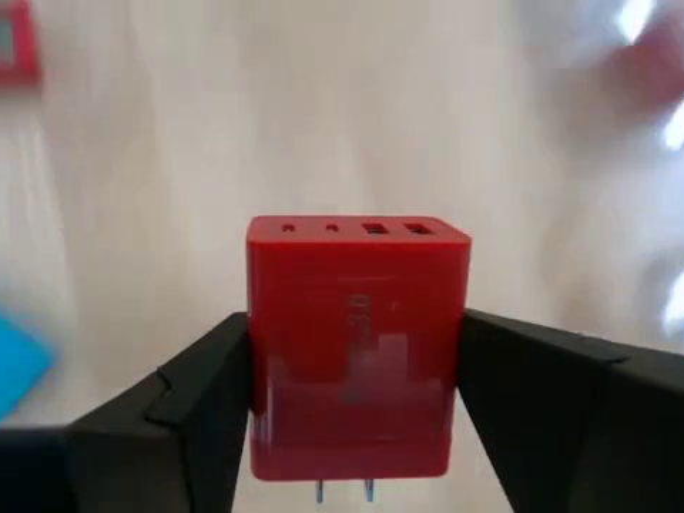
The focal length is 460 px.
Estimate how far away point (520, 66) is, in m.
0.29
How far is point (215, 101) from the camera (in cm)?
22.3
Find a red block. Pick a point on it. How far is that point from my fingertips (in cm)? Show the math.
Where the fingertips would meet: pixel (358, 334), depth ≈ 10.9 cm
Red block: pixel (356, 355), depth ≈ 9.3 cm
Forward = object depth - fingertip depth = 9.3 - 10.9 = -1.6 cm
Right of the fingertips ≈ -0.2 cm
Down from the fingertips ≈ 0.2 cm
Straight-line distance = √(forward² + right² + down²) = √((-1.6)² + (-0.2)² + 0.2²) = 1.6 cm
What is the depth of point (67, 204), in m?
0.20
